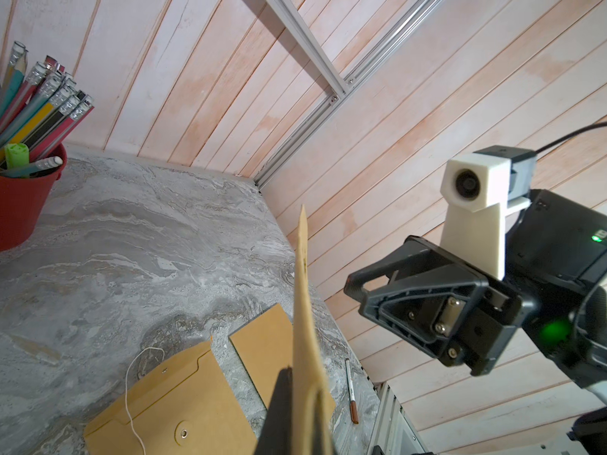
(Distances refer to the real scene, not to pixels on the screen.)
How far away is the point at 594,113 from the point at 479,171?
2.205 ft

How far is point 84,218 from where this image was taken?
0.356 metres

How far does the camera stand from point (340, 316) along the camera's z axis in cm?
82.1

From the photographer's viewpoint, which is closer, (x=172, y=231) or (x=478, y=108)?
(x=172, y=231)

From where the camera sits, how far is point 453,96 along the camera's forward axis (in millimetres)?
668

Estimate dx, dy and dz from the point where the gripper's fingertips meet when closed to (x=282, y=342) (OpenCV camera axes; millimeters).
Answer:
(-39, 168, 418)

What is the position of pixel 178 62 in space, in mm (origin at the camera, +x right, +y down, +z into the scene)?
(-219, -271, 444)

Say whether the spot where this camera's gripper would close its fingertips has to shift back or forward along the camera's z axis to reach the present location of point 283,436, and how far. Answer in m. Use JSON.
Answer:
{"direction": "back", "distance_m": 0.031}

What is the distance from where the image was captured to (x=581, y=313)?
0.194m

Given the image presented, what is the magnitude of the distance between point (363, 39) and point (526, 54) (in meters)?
0.366

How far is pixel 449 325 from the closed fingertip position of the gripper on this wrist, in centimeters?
12.9

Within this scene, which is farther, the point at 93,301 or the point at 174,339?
the point at 174,339

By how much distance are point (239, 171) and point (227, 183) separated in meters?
0.114

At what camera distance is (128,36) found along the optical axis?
373 millimetres

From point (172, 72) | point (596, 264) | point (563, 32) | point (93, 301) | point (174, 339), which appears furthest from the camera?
point (563, 32)

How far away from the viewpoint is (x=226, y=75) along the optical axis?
52.2 centimetres

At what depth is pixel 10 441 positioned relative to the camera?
20.5 cm

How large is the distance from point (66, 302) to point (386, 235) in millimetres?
703

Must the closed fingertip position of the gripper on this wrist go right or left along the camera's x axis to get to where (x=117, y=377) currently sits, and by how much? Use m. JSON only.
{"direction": "left", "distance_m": 0.213}

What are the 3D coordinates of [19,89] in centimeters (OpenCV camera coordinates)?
(-24.9, -11.4, 21.7)

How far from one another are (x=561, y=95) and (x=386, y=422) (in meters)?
0.812

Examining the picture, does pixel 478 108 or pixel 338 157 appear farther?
pixel 338 157

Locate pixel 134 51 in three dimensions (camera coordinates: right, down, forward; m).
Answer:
(-0.263, -0.256, 0.392)

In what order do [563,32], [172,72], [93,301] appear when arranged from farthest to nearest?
[563,32] > [172,72] > [93,301]

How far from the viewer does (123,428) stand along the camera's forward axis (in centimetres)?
26.1

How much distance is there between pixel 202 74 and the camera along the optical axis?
1.605ft

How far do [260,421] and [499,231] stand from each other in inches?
15.92
